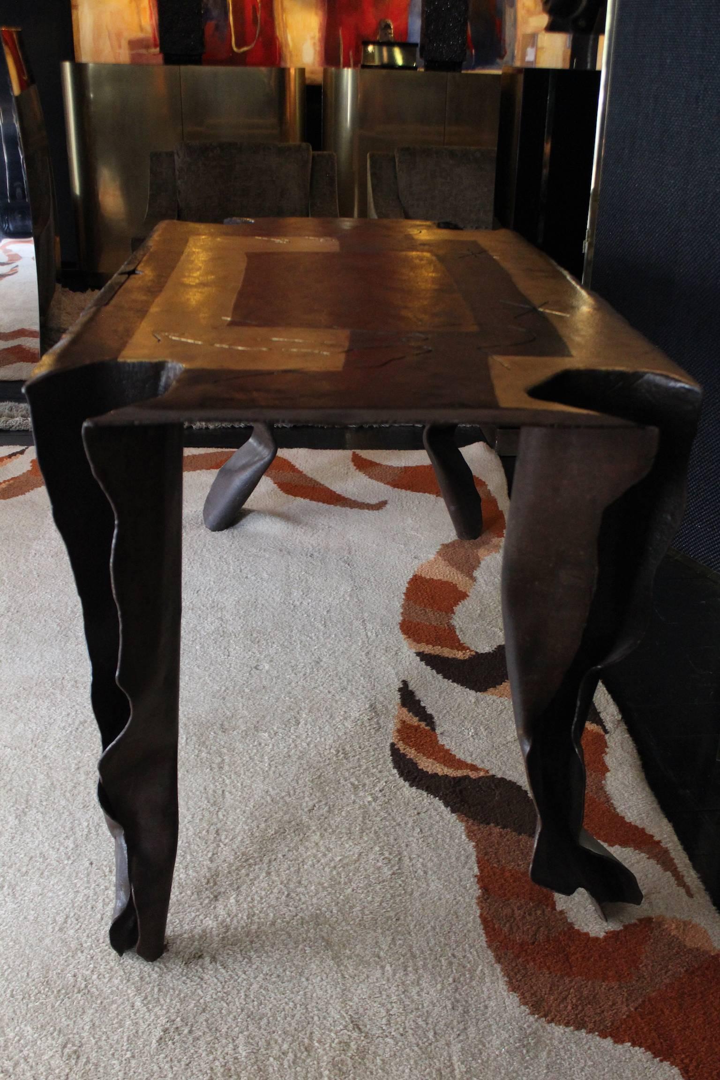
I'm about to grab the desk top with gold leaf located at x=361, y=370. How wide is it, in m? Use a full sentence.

Edge to edge, the desk top with gold leaf located at x=361, y=370 spans 0.844 m.

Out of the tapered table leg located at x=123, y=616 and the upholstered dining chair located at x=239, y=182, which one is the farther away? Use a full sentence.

Of the tapered table leg located at x=123, y=616 and the upholstered dining chair located at x=239, y=182, the more remote from the camera is the upholstered dining chair.

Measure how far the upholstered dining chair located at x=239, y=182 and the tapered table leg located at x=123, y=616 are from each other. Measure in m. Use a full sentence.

The direct distance between the upholstered dining chair located at x=239, y=182 and the tapered table leg located at x=123, y=616 works out to 2.281 m.

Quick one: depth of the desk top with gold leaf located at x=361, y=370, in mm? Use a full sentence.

Looking through the camera, the desk top with gold leaf located at x=361, y=370 is about 1943 mm away.

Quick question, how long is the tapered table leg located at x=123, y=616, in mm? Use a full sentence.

The length of the tapered table leg located at x=123, y=616 is about 774 mm.

